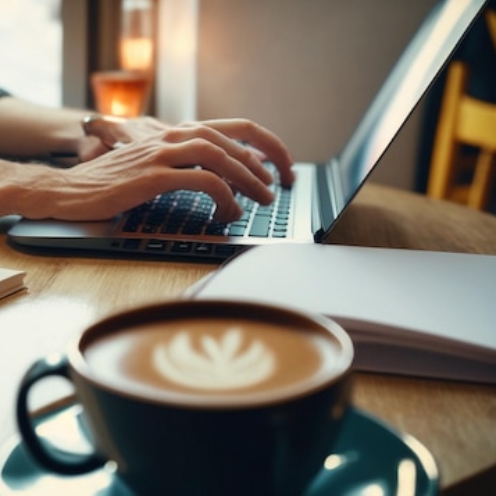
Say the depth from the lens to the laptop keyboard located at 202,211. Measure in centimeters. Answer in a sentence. From the viewpoint of this photo, the laptop keyboard located at 202,211 is 119.4 cm away.
